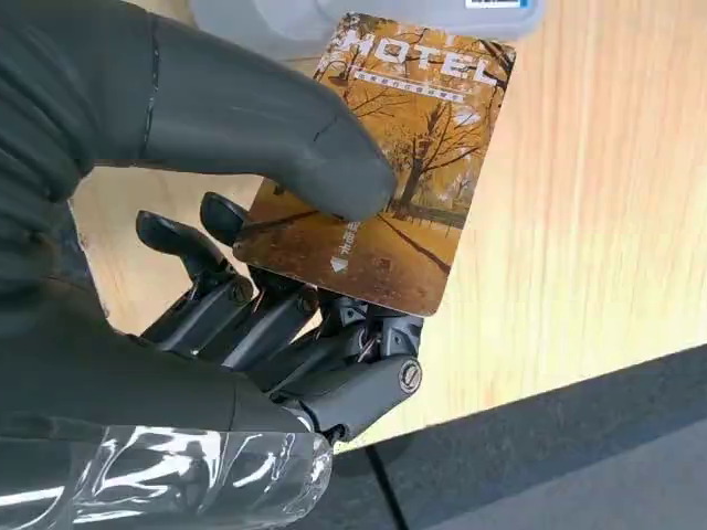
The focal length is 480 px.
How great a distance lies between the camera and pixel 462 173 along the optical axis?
4.80 inches

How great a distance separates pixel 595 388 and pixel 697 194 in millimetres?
1287

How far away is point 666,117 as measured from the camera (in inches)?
9.57

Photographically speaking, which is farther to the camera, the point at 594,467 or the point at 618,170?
the point at 594,467

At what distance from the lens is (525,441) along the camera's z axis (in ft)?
4.47

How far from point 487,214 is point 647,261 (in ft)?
0.40

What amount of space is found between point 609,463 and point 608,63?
1.65 meters

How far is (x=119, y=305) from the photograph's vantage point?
0.665 feet

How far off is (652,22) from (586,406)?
4.590ft

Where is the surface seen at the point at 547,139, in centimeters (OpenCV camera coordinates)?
(9.4, -6.1, 22.6)

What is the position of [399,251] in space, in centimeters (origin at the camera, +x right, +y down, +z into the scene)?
(1.2, -0.3, 12.0)

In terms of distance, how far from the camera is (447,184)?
0.12 meters

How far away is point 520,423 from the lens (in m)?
1.34

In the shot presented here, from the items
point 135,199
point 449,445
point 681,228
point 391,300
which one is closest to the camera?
point 391,300

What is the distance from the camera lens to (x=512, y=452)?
1.37 metres

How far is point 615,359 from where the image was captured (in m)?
0.30

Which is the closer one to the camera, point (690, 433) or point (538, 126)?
point (538, 126)

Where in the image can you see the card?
[401,166]
